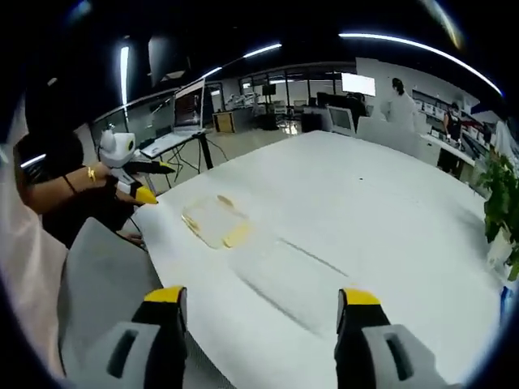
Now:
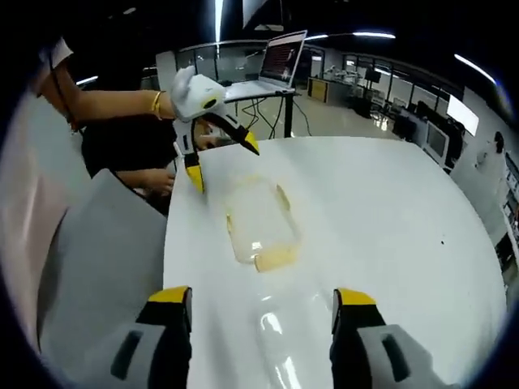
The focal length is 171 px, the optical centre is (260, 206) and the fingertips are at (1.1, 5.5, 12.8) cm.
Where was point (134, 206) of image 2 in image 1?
[119, 245]
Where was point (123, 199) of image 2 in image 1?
[109, 241]
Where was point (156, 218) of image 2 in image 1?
[138, 252]
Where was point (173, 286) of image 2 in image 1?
[168, 287]
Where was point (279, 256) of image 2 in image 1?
[239, 232]
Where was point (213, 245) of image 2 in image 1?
[190, 248]
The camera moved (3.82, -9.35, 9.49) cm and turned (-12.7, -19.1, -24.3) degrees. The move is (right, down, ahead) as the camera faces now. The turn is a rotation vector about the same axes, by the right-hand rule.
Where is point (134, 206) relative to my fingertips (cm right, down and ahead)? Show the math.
In image 1: (119, 245)
Lens distortion: too large to triangulate
Depth by eye ~ 24.3 cm
Right of the camera ~ -22.5 cm
Down from the camera ~ -0.1 cm
From the fingertips = (right, down, depth) - fingertips = (-22.5, -0.1, 24.3) - (1.1, 5.5, 12.8) = (-23.6, -5.6, 11.5) cm
Between the fingers? no
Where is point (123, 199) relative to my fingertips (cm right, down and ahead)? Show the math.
In image 1: (109, 241)
Lens distortion: too large to triangulate
Depth by eye ~ 21.9 cm
Right of the camera ~ -23.0 cm
Down from the camera ~ -1.2 cm
From the fingertips = (right, down, depth) - fingertips = (-23.0, -1.2, 21.9) - (1.1, 5.5, 12.8) = (-24.1, -6.7, 9.1) cm
Between the fingers? no
